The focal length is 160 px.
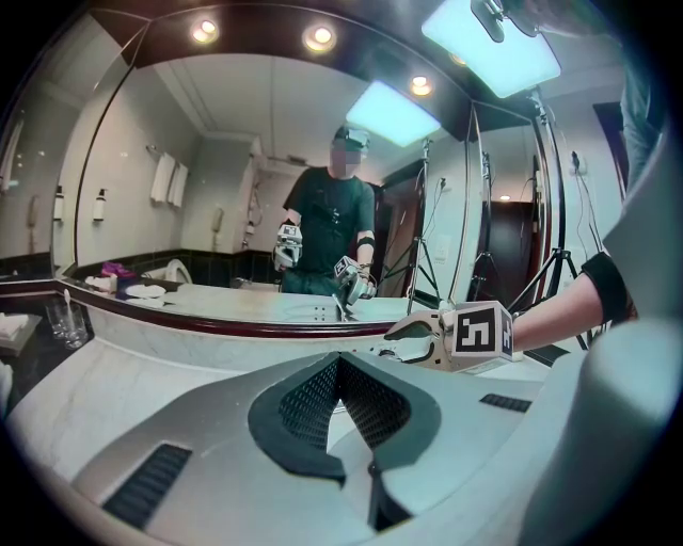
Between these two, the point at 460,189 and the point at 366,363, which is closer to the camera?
the point at 366,363

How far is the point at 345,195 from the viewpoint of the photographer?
87.9cm

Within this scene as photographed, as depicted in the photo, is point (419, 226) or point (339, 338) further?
point (419, 226)

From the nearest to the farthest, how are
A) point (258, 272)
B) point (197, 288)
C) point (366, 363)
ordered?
point (366, 363) → point (197, 288) → point (258, 272)

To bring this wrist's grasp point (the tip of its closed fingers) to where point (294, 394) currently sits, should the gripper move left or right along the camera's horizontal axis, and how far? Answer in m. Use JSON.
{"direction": "left", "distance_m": 0.029}

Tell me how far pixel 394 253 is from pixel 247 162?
1.946 metres

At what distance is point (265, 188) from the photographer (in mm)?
1986

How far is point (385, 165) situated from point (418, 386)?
7.683 ft

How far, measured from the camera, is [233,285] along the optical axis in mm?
1634

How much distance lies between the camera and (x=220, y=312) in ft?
1.815

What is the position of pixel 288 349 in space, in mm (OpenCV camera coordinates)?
(-108, 171, 327)

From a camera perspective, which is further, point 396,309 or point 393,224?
point 393,224

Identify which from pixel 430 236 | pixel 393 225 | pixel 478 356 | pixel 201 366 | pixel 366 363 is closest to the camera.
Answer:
pixel 366 363

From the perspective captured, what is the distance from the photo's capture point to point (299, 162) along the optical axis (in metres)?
1.881

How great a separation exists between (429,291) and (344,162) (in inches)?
38.84

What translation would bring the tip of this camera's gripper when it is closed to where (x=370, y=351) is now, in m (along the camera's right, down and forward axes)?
(0.081, 0.163, 0.295)

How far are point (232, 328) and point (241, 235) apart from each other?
1.821 m

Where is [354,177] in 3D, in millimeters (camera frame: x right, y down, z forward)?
(102, -564, 877)

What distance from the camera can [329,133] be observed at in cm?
135.3

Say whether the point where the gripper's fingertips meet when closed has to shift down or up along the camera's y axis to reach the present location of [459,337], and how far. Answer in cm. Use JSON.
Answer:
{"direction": "down", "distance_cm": 2.8}

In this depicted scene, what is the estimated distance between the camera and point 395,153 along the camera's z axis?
1.525m

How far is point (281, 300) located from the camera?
819mm

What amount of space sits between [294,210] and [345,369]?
904 millimetres

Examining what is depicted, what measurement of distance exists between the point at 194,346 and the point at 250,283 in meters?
2.111

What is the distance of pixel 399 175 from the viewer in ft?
5.858

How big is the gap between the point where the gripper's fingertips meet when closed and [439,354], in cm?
17.9

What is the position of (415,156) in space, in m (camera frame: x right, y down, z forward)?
(0.885, -1.318, 1.494)
